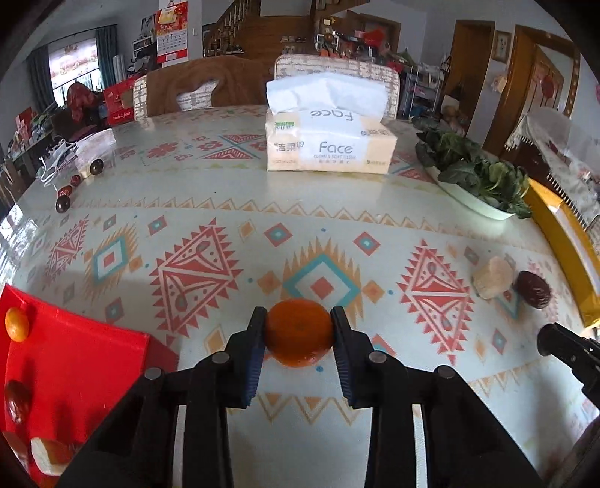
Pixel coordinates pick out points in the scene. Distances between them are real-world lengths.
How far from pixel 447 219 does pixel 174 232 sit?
26.9 centimetres

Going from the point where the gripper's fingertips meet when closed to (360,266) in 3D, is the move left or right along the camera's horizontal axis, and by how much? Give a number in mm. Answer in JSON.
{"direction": "right", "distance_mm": 45}

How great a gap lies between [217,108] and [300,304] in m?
0.50

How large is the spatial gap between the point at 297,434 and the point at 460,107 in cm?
385.2

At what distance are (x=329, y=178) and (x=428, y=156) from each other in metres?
0.15

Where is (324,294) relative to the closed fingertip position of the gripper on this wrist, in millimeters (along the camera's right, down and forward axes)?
(17, -8, 19)

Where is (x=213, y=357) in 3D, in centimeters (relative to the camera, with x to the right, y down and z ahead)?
(-3.0, 3.6, 7.1)

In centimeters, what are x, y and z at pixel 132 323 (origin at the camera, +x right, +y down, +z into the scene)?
(-11.5, 4.8, 12.3)

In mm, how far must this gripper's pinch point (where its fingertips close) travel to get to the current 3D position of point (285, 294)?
21

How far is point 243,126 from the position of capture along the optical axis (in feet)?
1.10

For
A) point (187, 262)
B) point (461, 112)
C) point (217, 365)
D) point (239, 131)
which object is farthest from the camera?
point (461, 112)

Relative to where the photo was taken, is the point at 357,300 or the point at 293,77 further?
the point at 293,77

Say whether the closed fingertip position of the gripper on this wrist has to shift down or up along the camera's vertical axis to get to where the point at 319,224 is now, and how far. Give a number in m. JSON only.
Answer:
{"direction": "up", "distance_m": 0.059}

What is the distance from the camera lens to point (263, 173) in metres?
0.24

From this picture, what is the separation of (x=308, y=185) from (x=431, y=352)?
0.607 feet

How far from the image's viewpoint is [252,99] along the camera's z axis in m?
0.59

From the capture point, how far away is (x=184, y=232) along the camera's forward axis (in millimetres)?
177

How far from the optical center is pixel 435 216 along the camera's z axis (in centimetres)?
21.1

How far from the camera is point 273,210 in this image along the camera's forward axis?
19.8cm

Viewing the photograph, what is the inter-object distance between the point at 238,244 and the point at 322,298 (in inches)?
2.96

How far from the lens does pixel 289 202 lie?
20.6cm

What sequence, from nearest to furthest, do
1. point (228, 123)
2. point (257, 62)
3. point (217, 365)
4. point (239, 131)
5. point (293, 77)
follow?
point (217, 365), point (293, 77), point (239, 131), point (228, 123), point (257, 62)

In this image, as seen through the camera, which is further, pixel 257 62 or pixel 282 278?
pixel 257 62

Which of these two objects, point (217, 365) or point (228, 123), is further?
point (228, 123)

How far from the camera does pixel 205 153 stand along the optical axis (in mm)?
269

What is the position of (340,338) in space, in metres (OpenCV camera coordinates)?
(0.017, 0.035, 0.088)

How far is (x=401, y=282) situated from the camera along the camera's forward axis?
0.16 m
